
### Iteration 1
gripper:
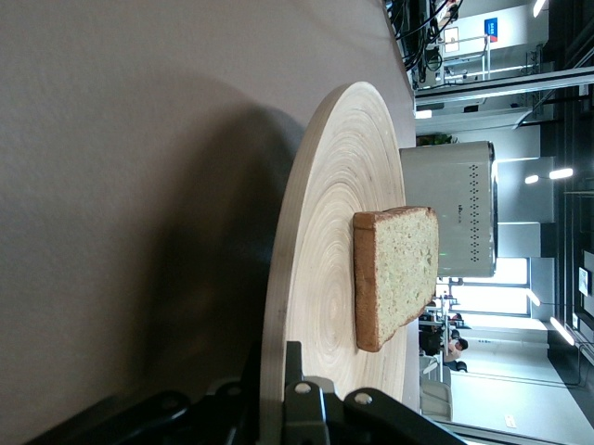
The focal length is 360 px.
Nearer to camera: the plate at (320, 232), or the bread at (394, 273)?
plate
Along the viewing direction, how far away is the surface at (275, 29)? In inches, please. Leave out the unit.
9
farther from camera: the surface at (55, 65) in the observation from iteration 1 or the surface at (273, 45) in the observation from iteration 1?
surface at (273, 45) in the observation from iteration 1

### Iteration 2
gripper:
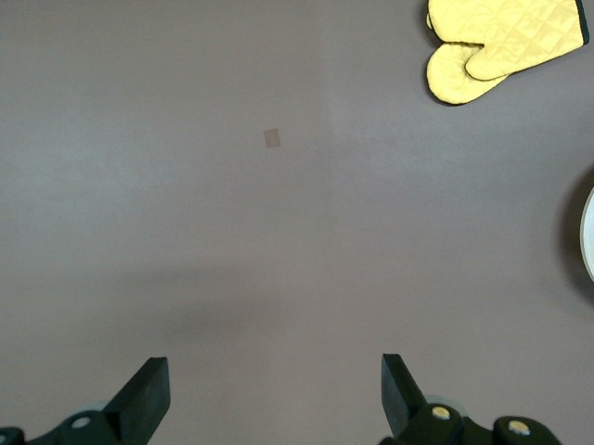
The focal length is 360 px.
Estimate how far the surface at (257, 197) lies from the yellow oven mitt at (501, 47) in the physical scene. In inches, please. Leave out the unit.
18
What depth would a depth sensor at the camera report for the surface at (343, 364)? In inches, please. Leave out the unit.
25
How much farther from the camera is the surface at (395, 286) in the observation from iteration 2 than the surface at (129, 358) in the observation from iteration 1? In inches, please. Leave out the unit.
19
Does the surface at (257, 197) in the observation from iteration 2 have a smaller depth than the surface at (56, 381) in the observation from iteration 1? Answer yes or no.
No.
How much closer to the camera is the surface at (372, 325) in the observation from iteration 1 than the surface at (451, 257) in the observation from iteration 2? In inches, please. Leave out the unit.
12
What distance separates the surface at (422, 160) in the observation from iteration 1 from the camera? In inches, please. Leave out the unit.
24
